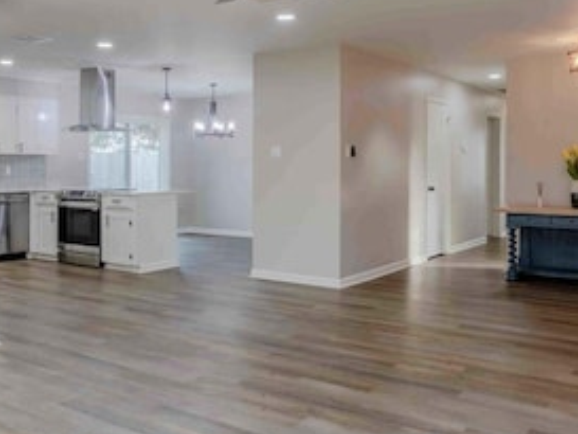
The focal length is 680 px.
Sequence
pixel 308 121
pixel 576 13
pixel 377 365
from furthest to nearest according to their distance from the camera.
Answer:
pixel 308 121, pixel 576 13, pixel 377 365

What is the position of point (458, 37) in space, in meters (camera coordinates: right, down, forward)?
(1.53, -1.67, 6.39)

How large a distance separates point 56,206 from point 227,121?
4.02 meters

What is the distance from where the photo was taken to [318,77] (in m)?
6.80

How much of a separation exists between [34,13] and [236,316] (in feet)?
9.41

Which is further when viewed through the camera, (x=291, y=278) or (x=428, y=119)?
(x=428, y=119)

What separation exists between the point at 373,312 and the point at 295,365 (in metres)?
1.66

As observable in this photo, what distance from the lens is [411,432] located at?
3286 mm

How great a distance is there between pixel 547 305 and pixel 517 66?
2.85 metres

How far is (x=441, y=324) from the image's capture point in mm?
5413

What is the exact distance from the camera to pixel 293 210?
7021mm

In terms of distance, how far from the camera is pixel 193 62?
7.69 meters

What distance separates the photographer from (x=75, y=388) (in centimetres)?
369

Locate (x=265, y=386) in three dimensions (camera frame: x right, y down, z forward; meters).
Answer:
(-0.14, 0.93, 3.86)

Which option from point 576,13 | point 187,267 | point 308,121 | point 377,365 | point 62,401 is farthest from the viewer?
point 187,267

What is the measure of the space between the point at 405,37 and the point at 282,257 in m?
2.50

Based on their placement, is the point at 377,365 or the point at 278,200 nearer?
the point at 377,365

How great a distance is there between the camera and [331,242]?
680 cm

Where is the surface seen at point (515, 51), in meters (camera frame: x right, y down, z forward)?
(2.30, -1.71, 7.23)

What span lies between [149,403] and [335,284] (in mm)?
3479

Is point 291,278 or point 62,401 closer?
point 62,401

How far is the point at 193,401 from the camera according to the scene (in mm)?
3587

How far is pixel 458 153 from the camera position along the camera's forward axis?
981cm
